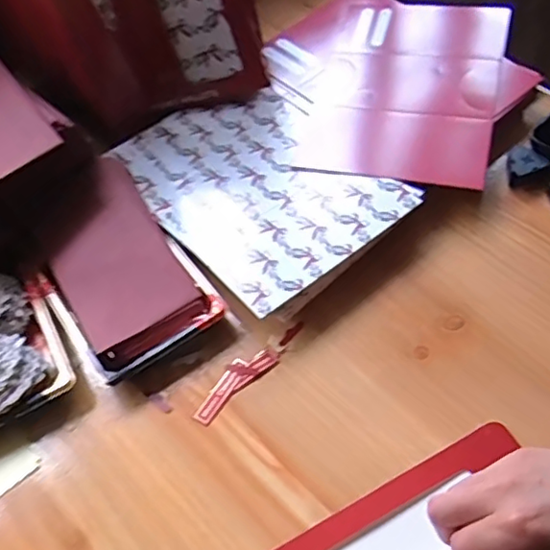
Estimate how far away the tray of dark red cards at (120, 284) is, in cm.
51.6
